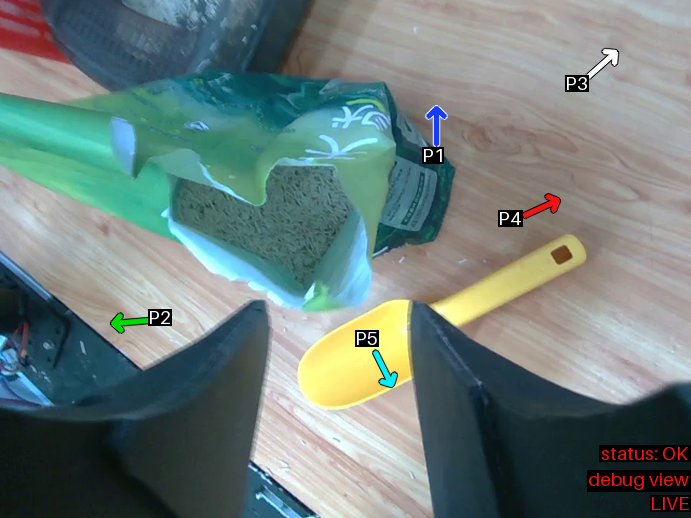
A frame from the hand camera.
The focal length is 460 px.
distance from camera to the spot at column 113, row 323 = 530 millimetres.
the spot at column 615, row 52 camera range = 317 millimetres.
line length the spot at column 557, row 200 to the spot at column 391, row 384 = 181 millimetres.
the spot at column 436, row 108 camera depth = 369 millimetres.
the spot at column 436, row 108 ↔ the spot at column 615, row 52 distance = 127 millimetres.
